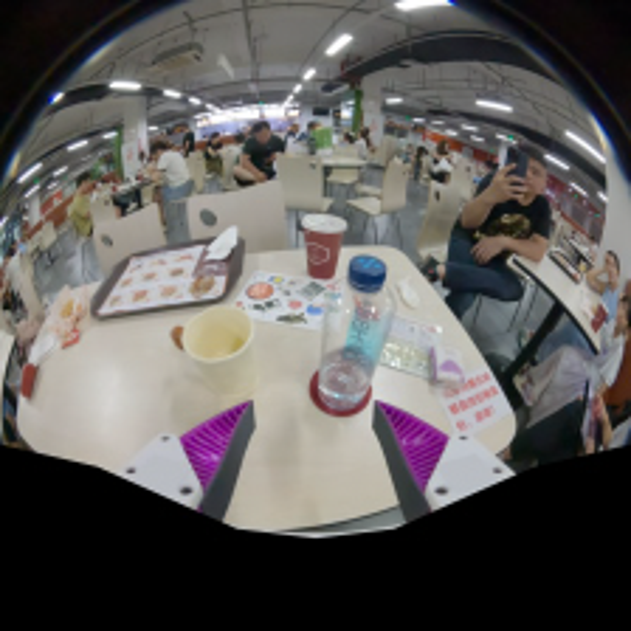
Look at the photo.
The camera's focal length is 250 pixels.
Operator: Is the spot at [308, 387] nearer the camera than the spot at [190, 300], or is it the reverse?
Robot: spot at [308, 387]
Operator: Is a yellow cup visible?
Robot: yes
Operator: Find a seated person. Give the pixel, then the depth in cm.
Robot: [502, 226], 78.0 cm
Operator: Locate a red paper cup with one point.
Robot: [325, 246]
Operator: Point to the tray, then give the depth in cm.
Robot: [164, 274], 52.7 cm
Operator: What's the spatial distance between the spot at [243, 384] and the spot at [280, 390] (cm)? Number only.
Robot: 5.8
